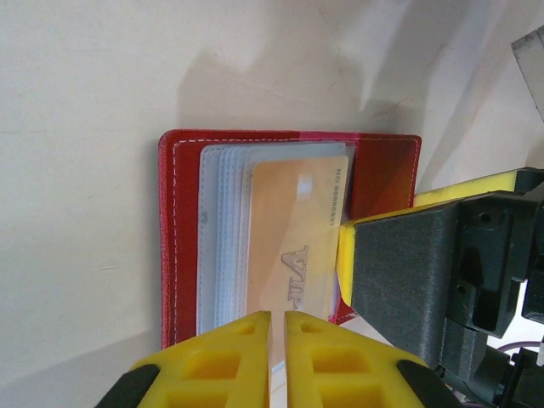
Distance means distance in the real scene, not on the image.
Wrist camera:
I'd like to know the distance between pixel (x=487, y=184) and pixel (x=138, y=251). ~197 mm
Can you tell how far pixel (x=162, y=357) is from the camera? About 67 mm.
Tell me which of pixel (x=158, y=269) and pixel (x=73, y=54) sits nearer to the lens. Pixel (x=73, y=54) is nearer the lens.
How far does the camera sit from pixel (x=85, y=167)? Roughly 82 mm from the viewpoint.
